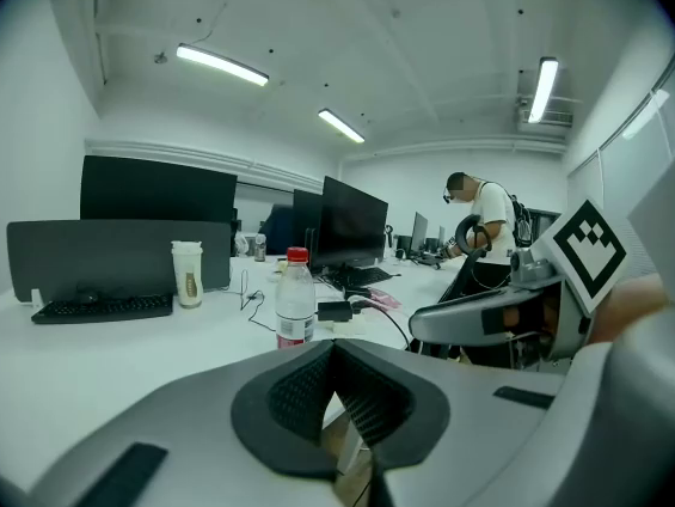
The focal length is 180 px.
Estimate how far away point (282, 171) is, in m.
3.244
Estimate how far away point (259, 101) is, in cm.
252.3
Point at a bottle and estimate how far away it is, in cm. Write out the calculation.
Pixel: (294, 305)
Opposite edges: (275, 298), (315, 298)
Size in pixels = 315 - 275 = 40 px
Actual size ≈ 6.3 cm
Depth = focal length · actual size / size in pixels = 180 · 6.3 / 40 = 28.4 cm
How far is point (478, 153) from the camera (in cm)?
254.9
